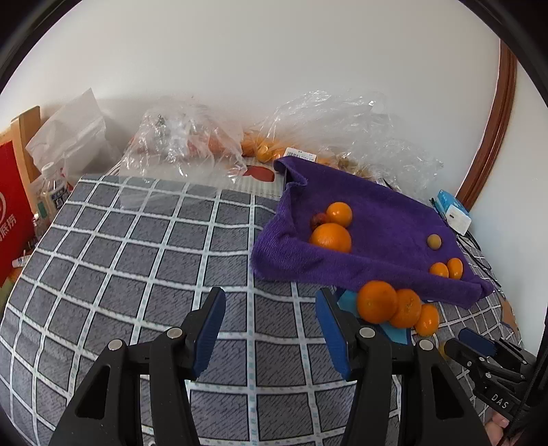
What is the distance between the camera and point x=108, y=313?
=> Looks like 0.118 meters.
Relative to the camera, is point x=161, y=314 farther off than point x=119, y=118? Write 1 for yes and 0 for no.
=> 0
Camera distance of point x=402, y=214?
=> It's about 0.342 meters away.
